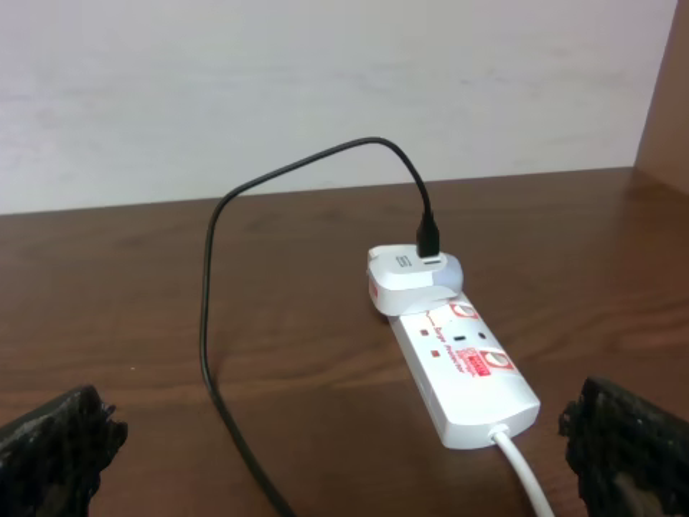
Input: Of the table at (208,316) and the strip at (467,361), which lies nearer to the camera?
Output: strip
